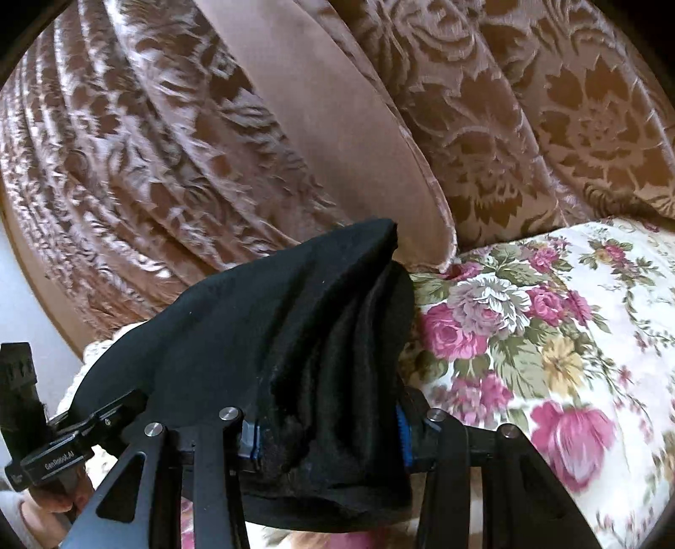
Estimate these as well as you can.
Measured from the camera, the surface at (328, 148) is 20.1 centimetres away.
The z-distance from the camera to the surface at (128, 201) is 29.4 centimetres.
The straight-line distance between the surface at (328, 148) and the surface at (450, 238) is 14.0 centimetres.
The scene depth at the surface at (166, 103) is 18.3 centimetres.
The picture puts the surface at (511, 323) at a depth of 17.0 centimetres.
Measured point to point, the surface at (166, 103) and the surface at (343, 92) are 20.2 centimetres apart.
Of the surface at (450, 238) and the surface at (248, 232), the camera is farther from the surface at (248, 232).
In camera coordinates, the surface at (343, 92) has a depth of 15.8 centimetres.
